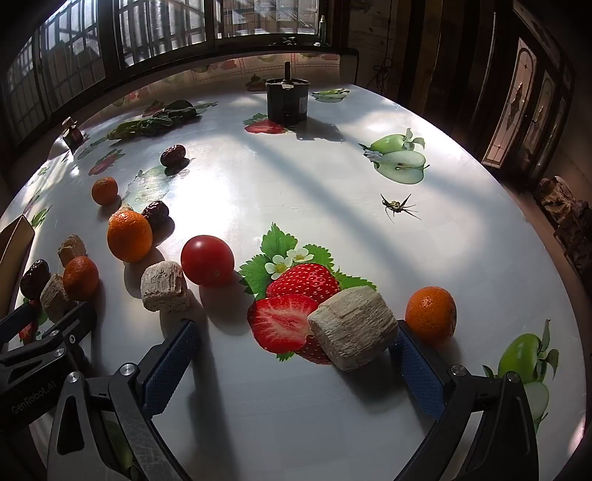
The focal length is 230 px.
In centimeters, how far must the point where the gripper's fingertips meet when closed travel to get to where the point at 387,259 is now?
7.1

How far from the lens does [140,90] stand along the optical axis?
0.38m

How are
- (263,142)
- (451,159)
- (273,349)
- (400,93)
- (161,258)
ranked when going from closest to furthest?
(273,349) → (161,258) → (451,159) → (263,142) → (400,93)

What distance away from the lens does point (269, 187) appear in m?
0.18

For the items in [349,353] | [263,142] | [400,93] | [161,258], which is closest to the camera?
[349,353]

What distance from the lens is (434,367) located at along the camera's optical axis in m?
0.07

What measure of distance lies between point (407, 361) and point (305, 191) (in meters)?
0.14

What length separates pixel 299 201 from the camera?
172 mm

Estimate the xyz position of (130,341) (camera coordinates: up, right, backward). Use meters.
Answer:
(-0.051, -0.097, -0.103)

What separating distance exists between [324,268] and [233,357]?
0.239 ft

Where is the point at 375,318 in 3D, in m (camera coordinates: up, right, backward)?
(-0.025, 0.034, -0.085)

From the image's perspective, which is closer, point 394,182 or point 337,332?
point 337,332

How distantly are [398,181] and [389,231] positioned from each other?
7.0 centimetres

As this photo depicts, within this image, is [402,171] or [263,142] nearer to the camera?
[402,171]

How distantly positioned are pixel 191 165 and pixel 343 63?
122.0cm

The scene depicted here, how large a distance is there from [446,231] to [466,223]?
2.5cm

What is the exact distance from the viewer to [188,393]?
0.09 metres

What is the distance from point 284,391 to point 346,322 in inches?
1.84

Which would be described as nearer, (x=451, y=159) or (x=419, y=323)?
(x=419, y=323)

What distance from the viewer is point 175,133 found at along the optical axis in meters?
0.27

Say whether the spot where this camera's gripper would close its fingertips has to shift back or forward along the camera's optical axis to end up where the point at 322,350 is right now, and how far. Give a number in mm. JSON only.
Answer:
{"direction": "back", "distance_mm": 23}

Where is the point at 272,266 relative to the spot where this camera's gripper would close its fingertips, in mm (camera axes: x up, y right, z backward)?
(30, -13, -7)

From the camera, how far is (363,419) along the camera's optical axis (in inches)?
3.31

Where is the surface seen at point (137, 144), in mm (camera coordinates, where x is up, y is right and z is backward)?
(176, -245, -266)

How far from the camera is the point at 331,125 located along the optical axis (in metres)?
0.27

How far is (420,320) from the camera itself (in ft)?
0.30

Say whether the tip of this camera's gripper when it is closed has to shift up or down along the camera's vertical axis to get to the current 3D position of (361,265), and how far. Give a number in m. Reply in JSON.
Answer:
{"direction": "up", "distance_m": 0.030}
